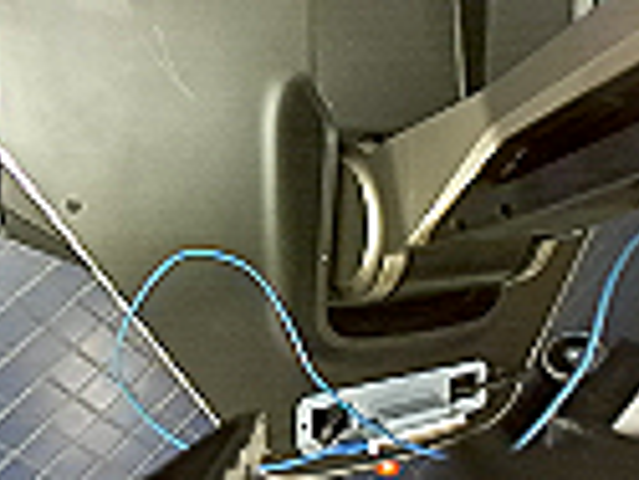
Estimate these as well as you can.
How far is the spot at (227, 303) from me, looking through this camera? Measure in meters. 0.360 meters
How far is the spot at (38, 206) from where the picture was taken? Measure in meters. 0.310 meters
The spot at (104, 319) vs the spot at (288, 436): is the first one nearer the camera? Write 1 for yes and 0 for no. 0
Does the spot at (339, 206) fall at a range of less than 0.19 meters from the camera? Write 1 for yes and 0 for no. 0
